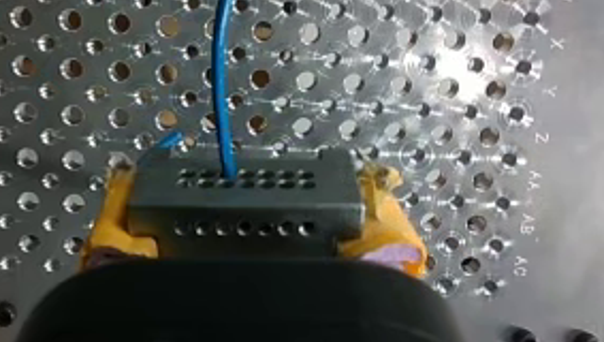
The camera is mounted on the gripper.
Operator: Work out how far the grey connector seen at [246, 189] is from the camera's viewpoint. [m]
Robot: around 0.121 m
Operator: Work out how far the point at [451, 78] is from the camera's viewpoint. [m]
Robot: around 0.278 m
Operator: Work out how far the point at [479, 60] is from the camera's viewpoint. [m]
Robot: around 0.280 m
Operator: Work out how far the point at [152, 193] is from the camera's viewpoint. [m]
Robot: around 0.118 m
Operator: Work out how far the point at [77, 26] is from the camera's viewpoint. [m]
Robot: around 0.261 m
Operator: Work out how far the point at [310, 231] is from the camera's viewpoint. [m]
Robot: around 0.120 m
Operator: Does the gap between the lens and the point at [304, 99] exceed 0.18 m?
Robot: yes
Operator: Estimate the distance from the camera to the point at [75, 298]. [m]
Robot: around 0.081 m
